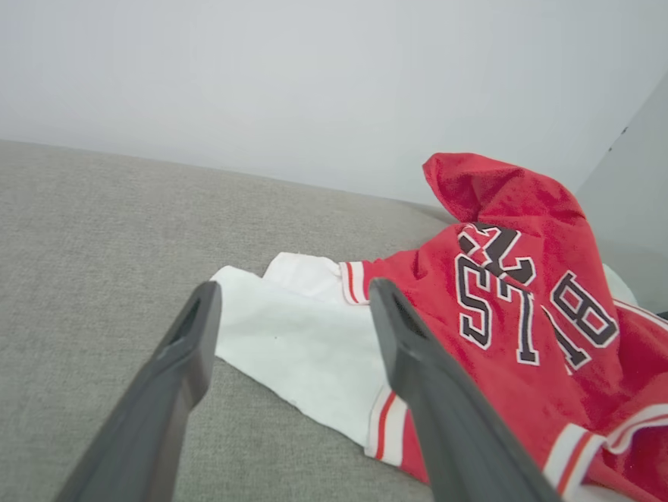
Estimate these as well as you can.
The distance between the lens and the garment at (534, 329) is 28.2 cm.
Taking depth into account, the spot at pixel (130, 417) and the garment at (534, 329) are 28.4 cm apart.
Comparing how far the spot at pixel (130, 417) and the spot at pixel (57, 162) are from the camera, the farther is the spot at pixel (57, 162).
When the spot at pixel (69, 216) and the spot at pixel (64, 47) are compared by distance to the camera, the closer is the spot at pixel (69, 216).
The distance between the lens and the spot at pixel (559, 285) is 31.5 cm.
